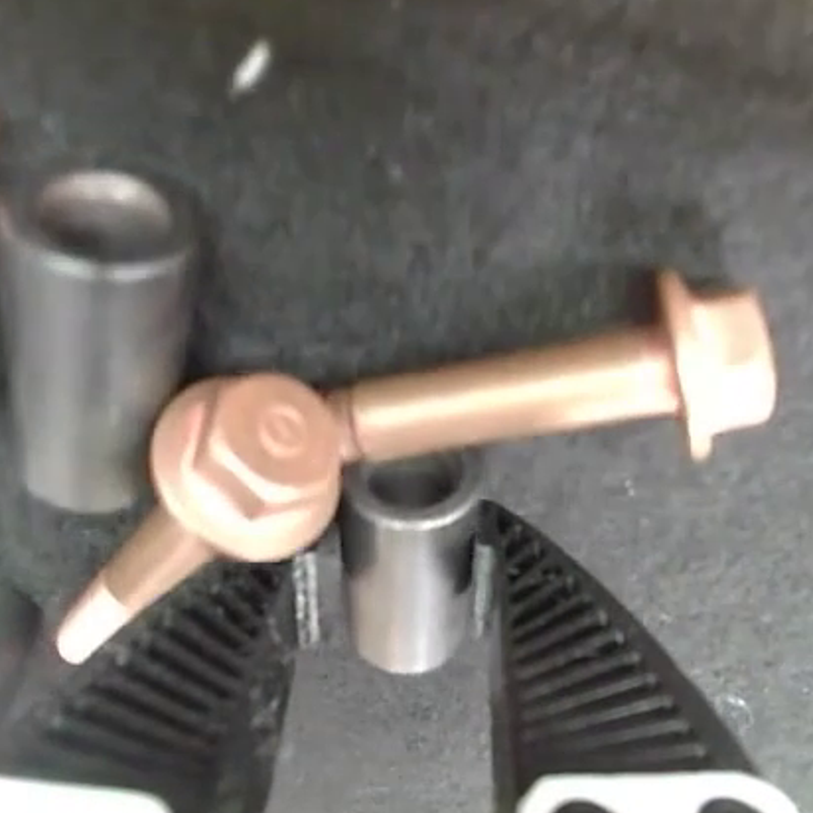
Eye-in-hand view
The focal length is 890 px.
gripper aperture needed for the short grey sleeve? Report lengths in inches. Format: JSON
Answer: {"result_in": 0.7}
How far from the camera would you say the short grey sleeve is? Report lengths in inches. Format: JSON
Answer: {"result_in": 4.4}
